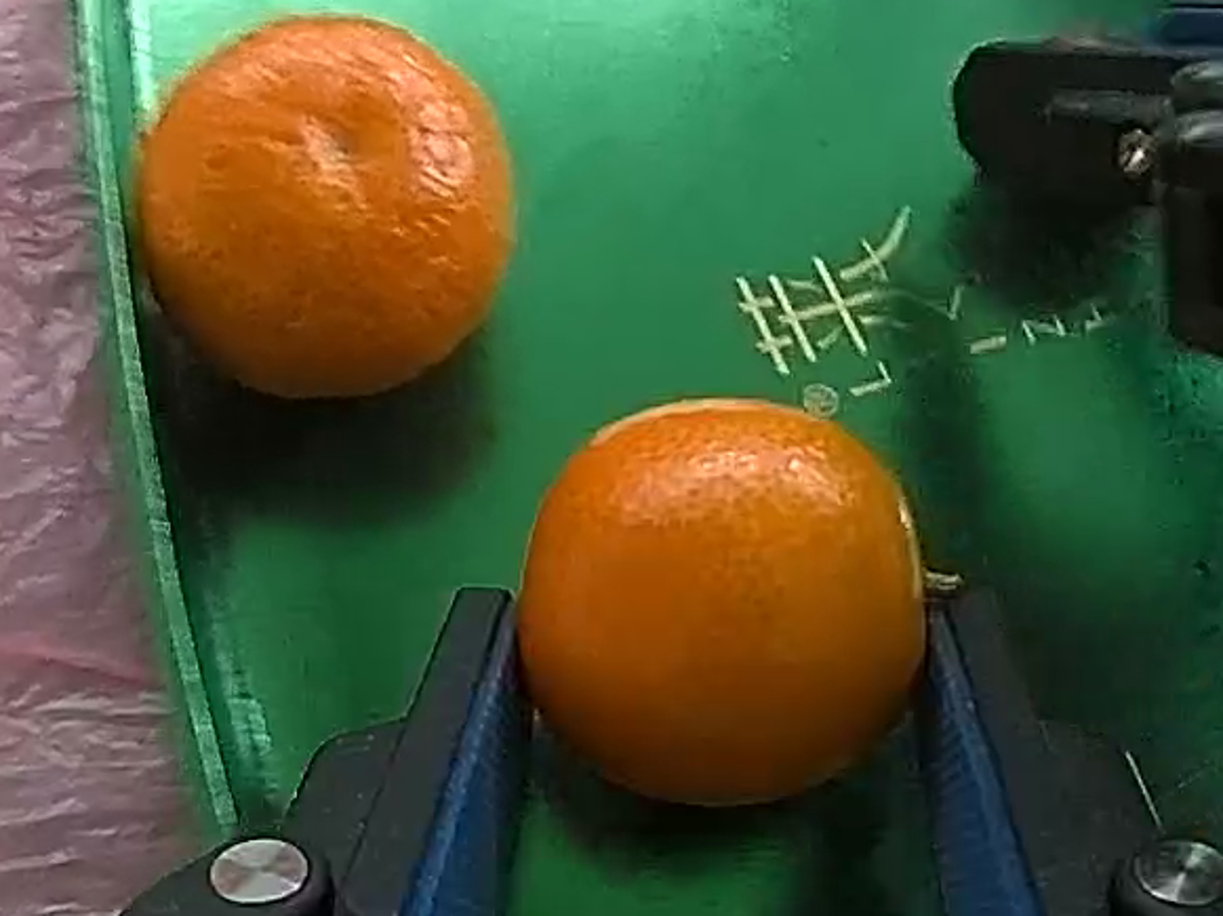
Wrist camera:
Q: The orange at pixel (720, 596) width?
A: Roughly 36 mm
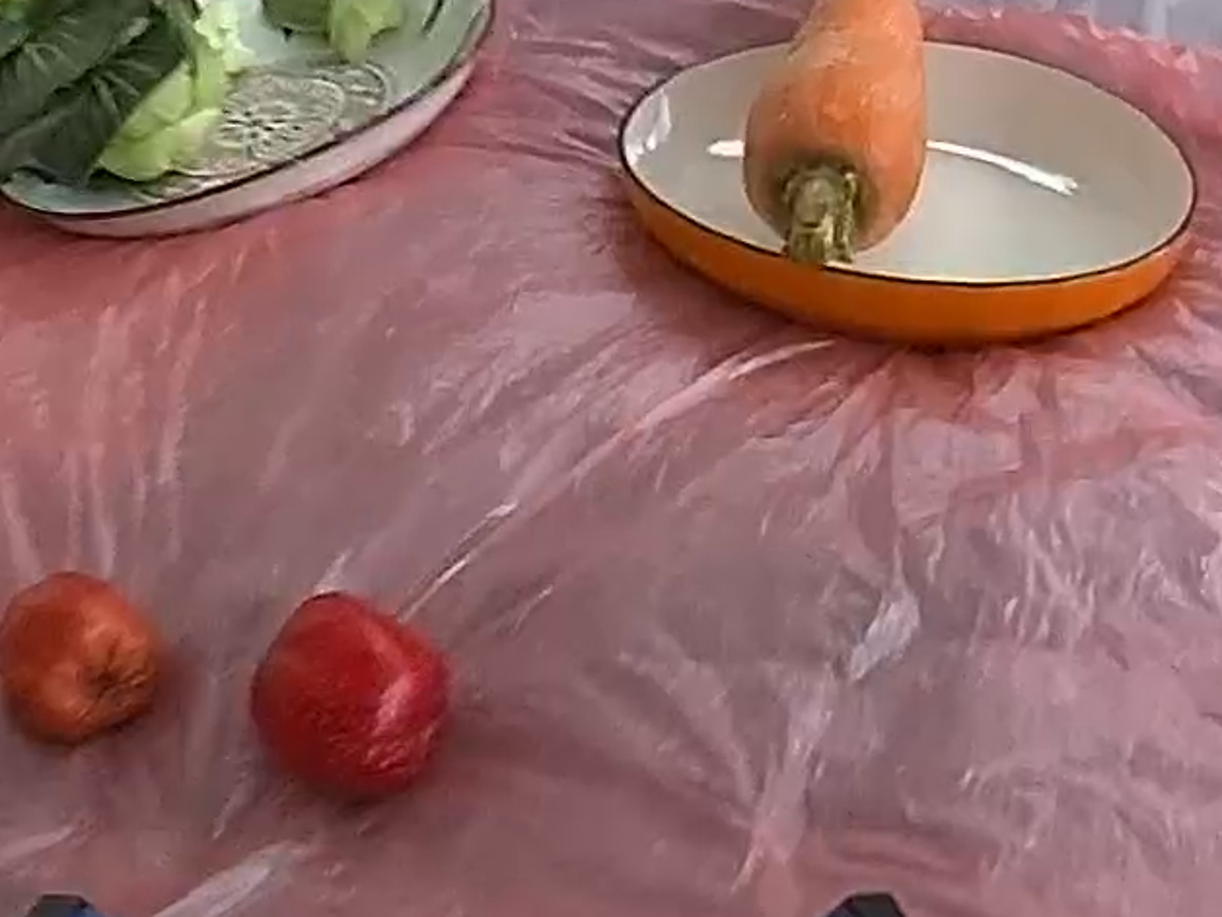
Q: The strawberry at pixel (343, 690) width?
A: Roughly 34 mm
